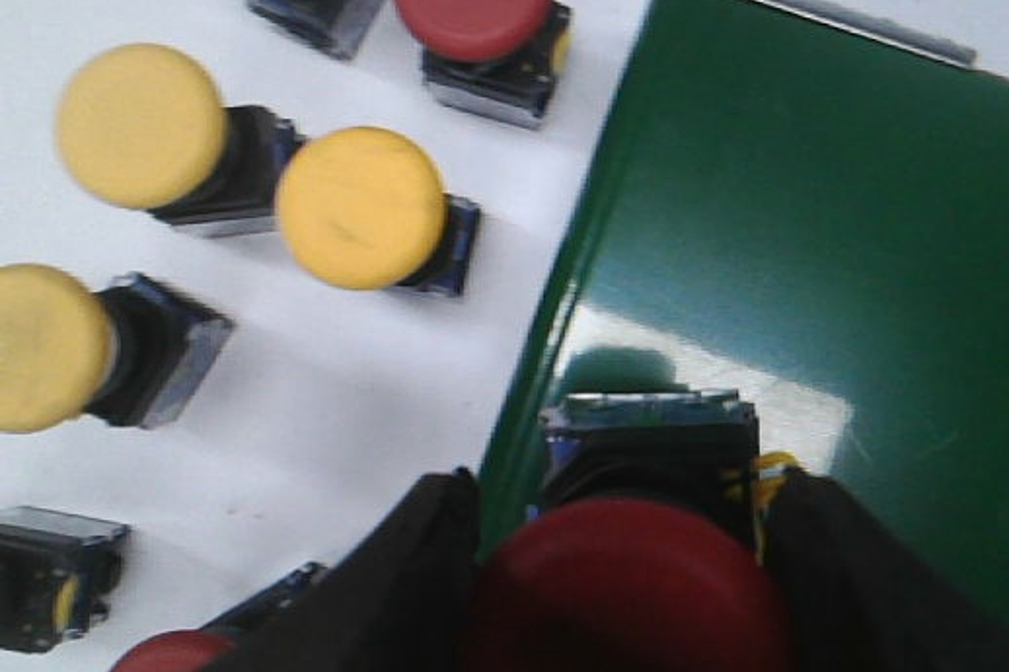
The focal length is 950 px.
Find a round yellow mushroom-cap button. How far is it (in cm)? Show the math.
Pixel: (141, 121)
Endpoints: (67, 162), (215, 88)
Span in the image = sqrt((215 - 67)^2 + (162 - 88)^2) = 165 px
Actual span ≈ 3.7 cm
Distance = focal length * actual span / span in the image = 950 * 3.7 / 165 = 21.3 cm
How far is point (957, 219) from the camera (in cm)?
22.6
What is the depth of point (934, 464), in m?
0.222
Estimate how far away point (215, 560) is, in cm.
28.7
